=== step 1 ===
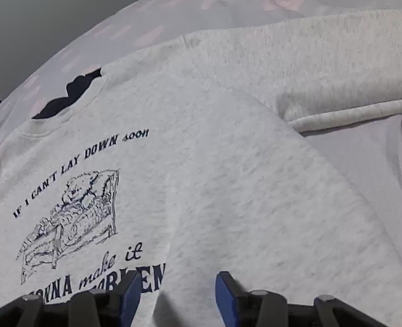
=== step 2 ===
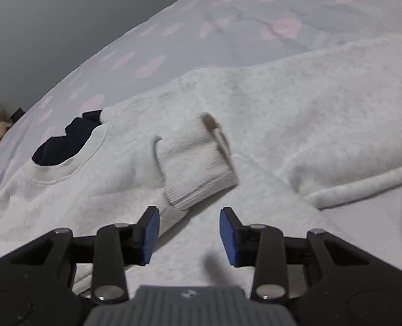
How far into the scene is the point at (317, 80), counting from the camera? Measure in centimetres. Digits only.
26.7
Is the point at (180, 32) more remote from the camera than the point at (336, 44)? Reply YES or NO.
YES
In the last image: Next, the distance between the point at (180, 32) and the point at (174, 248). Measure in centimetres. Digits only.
52.6
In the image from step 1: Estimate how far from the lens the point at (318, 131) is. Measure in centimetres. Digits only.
24.1
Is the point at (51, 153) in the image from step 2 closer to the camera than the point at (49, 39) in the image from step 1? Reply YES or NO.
YES
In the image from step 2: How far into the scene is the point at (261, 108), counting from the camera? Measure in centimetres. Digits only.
27.5
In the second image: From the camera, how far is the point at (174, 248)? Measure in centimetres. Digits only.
22.1
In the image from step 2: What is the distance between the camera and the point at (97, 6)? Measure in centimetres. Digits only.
144.0
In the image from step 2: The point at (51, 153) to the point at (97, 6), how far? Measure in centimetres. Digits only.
151.1
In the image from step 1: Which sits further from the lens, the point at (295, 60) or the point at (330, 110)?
point at (295, 60)
